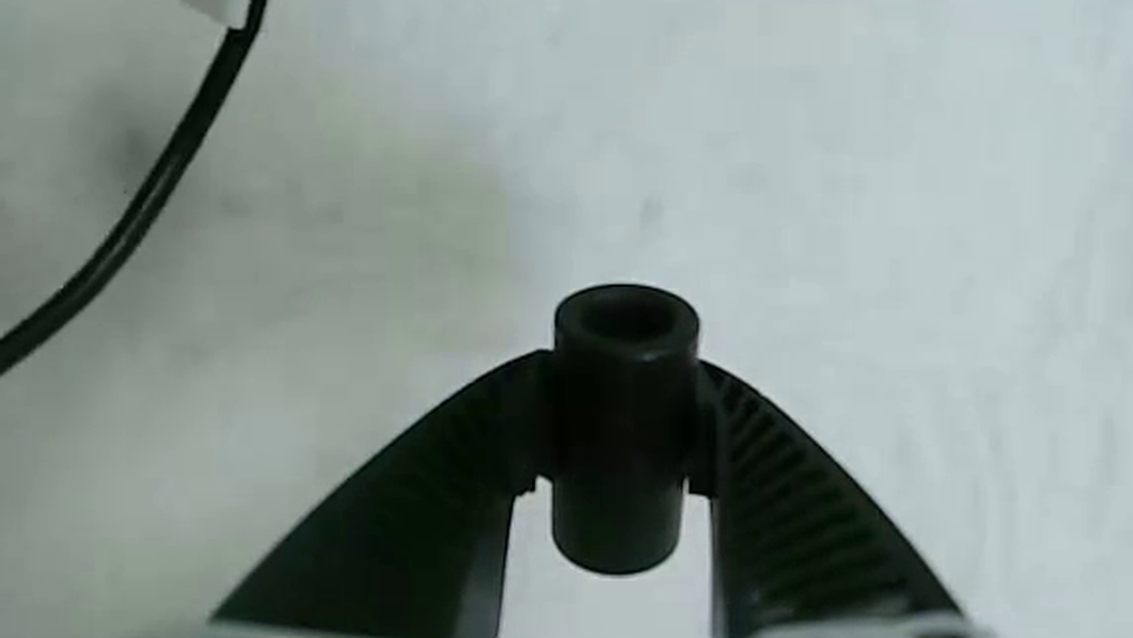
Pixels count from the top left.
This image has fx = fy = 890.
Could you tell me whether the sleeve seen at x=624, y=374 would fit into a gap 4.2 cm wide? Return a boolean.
true
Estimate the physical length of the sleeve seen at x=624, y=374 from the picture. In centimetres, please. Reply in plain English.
About 4.2 cm, I think.
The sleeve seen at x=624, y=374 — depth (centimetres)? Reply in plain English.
Close to 11.5 cm.
